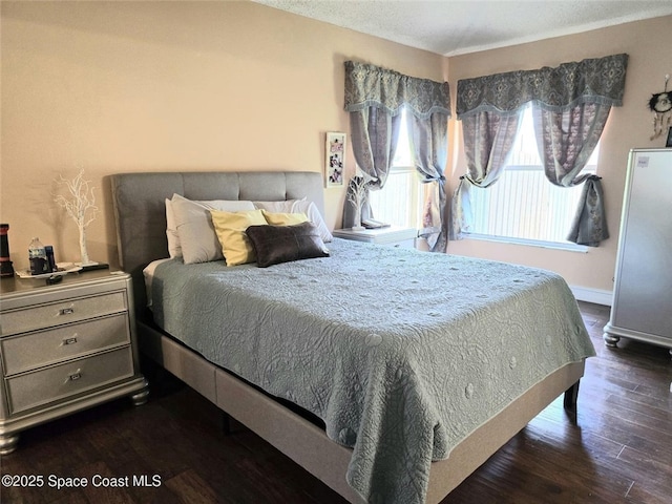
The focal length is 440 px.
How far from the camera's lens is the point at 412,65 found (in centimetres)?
457

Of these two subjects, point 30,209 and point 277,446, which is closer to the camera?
point 277,446

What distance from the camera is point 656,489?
1842 millimetres

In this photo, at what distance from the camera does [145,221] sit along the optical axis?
2.82 metres

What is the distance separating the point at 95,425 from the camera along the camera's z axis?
230 centimetres

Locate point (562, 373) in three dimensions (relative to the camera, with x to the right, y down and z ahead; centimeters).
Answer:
(114, 61, 224)

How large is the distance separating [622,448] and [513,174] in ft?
10.6

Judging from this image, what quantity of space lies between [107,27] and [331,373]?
245 cm

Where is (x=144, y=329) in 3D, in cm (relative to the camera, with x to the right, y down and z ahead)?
(-118, 47, 273)

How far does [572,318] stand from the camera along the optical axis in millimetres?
2303

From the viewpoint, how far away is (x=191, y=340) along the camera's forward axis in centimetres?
232

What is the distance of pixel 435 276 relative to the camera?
7.72 feet

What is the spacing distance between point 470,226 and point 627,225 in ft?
6.51

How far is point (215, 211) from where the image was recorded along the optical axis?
2824 millimetres

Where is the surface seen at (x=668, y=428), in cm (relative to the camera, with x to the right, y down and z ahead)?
(171, 91, 228)

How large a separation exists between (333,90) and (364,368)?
121 inches

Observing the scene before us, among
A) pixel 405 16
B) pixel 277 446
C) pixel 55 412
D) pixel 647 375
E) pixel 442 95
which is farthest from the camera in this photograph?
pixel 442 95

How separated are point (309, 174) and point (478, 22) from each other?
2.01 meters

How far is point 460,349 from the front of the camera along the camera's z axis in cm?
164

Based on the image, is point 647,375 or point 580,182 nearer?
point 647,375

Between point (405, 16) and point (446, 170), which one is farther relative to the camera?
point (446, 170)

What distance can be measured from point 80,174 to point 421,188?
352 centimetres

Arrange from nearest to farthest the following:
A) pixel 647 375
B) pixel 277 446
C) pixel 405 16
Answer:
pixel 277 446
pixel 647 375
pixel 405 16
